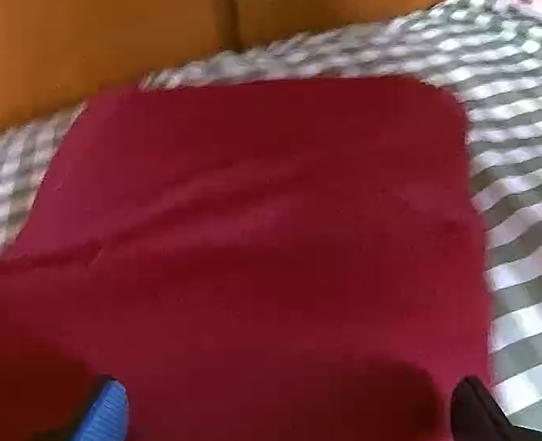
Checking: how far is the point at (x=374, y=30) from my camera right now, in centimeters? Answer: 49.1 cm
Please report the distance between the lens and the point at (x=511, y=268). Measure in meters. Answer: 0.234 m
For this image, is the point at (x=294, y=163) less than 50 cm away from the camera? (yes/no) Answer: Yes
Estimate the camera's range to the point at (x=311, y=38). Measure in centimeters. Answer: 48.6 cm
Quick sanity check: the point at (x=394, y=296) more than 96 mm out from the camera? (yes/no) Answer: Yes
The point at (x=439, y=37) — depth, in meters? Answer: 0.461 m
